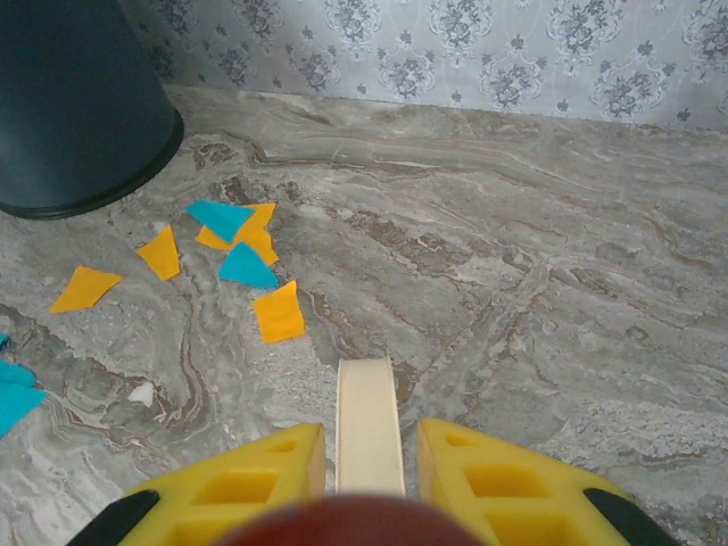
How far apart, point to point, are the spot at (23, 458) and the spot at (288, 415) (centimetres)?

19.5 centimetres.

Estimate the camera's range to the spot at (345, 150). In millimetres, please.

496 millimetres.

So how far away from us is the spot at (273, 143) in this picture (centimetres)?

51.7 centimetres.

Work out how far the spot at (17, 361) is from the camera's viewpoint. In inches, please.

14.6 inches.

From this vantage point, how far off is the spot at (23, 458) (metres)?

0.319 metres.

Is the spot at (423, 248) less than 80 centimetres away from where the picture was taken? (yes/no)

Yes.

